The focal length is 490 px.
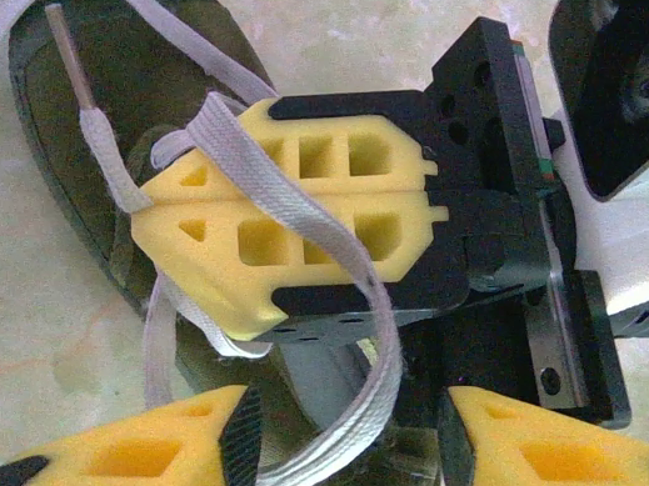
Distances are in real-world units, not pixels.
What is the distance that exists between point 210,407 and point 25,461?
0.03 meters

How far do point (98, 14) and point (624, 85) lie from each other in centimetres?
18.4

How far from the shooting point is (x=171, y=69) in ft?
0.62

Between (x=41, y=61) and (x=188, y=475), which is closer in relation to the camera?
(x=188, y=475)

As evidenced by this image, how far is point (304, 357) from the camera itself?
19.8 centimetres

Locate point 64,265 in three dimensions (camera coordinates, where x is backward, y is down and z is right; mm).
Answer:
(-196, 9, -102)

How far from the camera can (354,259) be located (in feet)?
0.32

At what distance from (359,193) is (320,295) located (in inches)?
0.93

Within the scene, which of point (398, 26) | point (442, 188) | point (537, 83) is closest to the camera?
point (442, 188)

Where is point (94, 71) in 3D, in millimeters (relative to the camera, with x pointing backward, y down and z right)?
(-182, -63, -85)

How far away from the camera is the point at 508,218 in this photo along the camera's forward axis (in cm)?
10.4

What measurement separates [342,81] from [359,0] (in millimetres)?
65

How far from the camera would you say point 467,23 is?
13.77 inches

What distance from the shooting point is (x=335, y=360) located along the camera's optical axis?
0.20 metres

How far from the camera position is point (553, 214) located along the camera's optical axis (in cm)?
11.5

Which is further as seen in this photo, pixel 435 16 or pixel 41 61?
pixel 435 16

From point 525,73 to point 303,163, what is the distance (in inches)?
2.46

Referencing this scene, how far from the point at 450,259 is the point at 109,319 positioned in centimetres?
15.1

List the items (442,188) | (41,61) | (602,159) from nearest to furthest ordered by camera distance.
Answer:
(602,159)
(442,188)
(41,61)

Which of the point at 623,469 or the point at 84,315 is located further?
the point at 84,315

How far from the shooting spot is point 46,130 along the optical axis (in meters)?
0.17

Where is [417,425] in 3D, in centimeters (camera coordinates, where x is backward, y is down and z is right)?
(-13.8, 5.1, 2.6)

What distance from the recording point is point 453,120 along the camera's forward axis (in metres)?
0.12
